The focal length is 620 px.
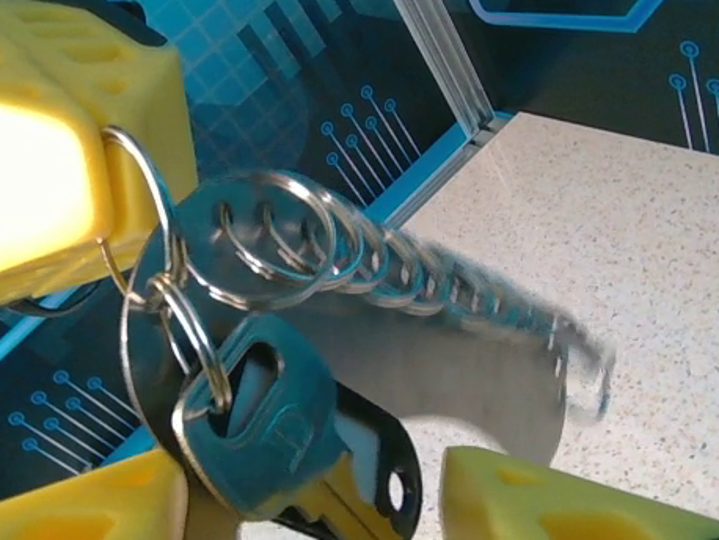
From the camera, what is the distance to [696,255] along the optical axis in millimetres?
575

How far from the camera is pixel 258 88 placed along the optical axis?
738mm

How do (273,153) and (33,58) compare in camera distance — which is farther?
(273,153)

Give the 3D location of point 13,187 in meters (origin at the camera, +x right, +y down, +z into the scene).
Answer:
(-0.043, -0.010, 0.073)

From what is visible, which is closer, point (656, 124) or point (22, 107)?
point (22, 107)

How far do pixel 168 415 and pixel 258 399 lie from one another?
0.49 inches

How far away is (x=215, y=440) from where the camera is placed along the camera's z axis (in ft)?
0.271

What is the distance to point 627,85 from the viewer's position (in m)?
0.656

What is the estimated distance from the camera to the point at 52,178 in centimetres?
7.2

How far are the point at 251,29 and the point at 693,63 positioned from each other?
46.0cm

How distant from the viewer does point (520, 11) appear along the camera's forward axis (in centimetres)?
69.3

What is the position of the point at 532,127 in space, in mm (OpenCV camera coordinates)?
(223, -184, 807)

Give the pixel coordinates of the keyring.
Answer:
(325, 259)

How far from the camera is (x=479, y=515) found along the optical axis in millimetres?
80

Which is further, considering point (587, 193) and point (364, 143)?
point (364, 143)

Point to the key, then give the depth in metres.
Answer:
(270,432), 0.089 metres

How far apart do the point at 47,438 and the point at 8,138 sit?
813 millimetres

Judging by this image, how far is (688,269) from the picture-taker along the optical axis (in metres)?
0.570

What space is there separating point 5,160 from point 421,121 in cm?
84.5
